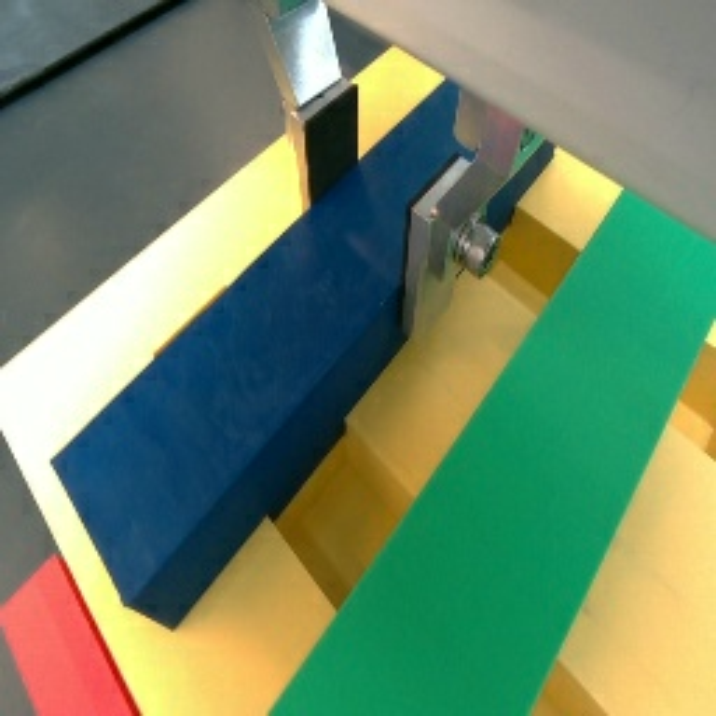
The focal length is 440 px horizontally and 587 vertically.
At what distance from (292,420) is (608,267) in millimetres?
101

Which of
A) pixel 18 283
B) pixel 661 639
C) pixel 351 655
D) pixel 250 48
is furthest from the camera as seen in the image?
pixel 250 48

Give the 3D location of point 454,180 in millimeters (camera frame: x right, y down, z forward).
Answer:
(29, -37, 120)

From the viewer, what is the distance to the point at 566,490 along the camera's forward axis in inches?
4.04

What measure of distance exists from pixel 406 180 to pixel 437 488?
0.092 metres

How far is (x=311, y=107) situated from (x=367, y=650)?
0.118 metres

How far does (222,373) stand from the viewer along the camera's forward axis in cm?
12.9

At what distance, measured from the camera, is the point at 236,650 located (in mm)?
113

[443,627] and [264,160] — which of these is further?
[264,160]

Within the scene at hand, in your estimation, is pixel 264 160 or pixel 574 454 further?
pixel 264 160

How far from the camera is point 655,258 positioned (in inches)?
5.20

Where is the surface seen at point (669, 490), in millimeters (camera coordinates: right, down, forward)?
(95, 30, 128)

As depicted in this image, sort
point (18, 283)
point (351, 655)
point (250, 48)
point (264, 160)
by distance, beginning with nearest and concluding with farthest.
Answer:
point (351, 655) → point (264, 160) → point (18, 283) → point (250, 48)

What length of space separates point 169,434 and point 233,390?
0.020m

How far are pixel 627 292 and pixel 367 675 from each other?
107mm

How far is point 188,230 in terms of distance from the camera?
0.583 ft

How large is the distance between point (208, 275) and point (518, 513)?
0.126 metres

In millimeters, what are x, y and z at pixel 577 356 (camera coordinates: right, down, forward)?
(62, 0, 118)

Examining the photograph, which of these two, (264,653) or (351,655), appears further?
(264,653)

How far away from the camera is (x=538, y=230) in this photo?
17.9 cm

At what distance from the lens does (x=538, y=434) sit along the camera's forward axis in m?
0.109

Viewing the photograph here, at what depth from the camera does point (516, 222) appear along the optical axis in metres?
0.185

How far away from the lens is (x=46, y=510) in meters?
0.130
